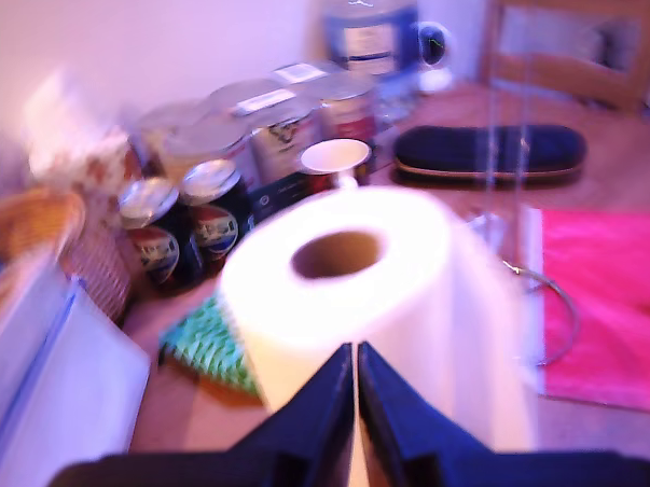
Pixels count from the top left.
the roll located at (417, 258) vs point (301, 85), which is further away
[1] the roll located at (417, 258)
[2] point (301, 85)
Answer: 2
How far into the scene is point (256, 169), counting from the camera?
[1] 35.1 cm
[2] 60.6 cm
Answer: 2
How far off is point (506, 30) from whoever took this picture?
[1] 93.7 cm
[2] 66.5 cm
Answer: 1
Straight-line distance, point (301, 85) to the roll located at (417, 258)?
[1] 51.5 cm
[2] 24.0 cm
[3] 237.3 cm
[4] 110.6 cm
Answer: 1
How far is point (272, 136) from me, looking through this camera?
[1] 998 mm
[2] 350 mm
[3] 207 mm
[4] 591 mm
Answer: 4
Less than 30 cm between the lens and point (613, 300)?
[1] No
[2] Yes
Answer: 1
